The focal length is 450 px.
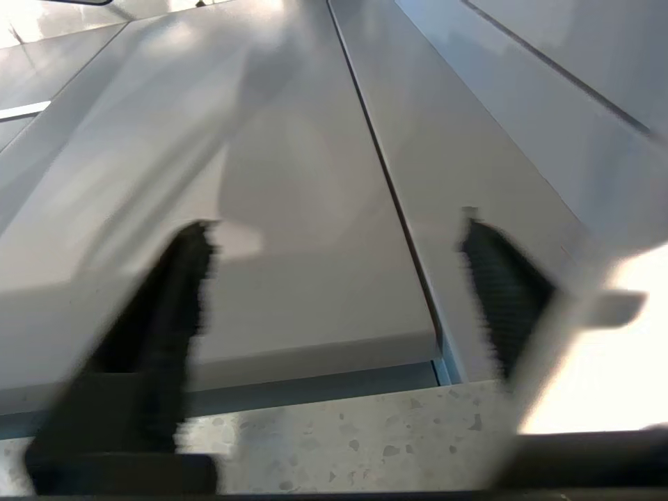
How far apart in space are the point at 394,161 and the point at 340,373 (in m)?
0.149

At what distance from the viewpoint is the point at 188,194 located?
280mm

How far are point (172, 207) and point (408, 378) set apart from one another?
0.174 meters

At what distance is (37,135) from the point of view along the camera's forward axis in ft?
1.258

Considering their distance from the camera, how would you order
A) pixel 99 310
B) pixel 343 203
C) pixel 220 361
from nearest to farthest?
pixel 220 361 → pixel 99 310 → pixel 343 203

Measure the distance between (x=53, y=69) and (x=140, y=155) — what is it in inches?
13.46

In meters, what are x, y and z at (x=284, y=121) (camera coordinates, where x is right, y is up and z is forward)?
(-0.039, 0.099, 0.343)

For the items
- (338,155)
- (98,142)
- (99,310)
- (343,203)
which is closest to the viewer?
(99,310)

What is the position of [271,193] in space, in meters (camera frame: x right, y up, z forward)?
(-0.039, 0.035, 0.272)

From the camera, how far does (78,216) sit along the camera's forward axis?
27.4 cm

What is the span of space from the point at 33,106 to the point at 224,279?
38.7 cm

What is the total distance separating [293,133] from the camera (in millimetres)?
325

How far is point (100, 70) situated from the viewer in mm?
505

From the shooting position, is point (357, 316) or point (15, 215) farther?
point (15, 215)

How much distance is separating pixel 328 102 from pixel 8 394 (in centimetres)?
29.0

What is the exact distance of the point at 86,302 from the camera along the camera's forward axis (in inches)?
8.46

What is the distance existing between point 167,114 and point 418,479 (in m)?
0.357

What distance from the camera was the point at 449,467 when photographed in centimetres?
12.1

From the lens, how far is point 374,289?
206 millimetres

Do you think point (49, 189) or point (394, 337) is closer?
point (394, 337)

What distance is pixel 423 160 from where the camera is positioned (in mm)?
284

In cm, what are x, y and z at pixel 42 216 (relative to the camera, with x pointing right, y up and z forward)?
(-19.4, 2.3, 28.0)

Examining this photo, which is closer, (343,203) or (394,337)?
(394,337)
